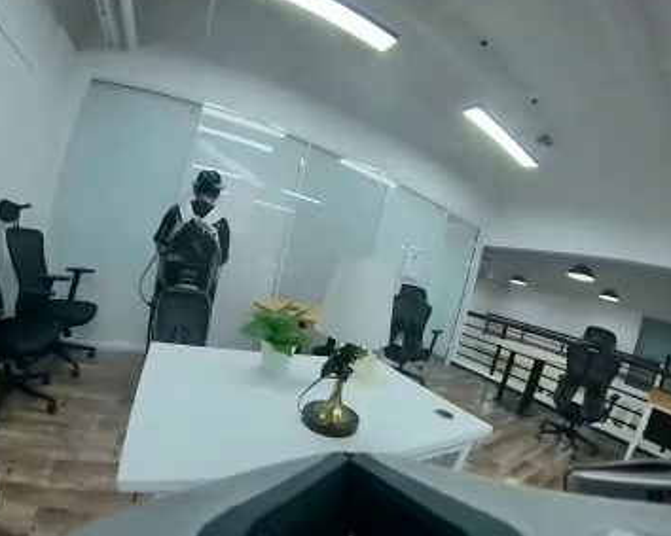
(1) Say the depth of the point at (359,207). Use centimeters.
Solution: Estimated at 314.4 cm.
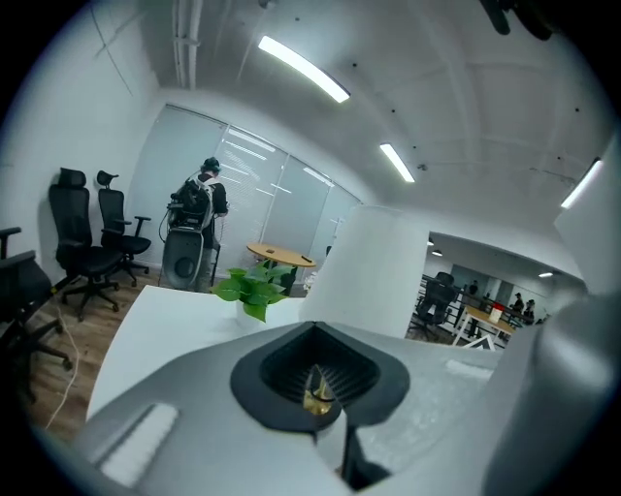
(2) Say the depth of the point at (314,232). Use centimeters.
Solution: Estimated at 288.0 cm.
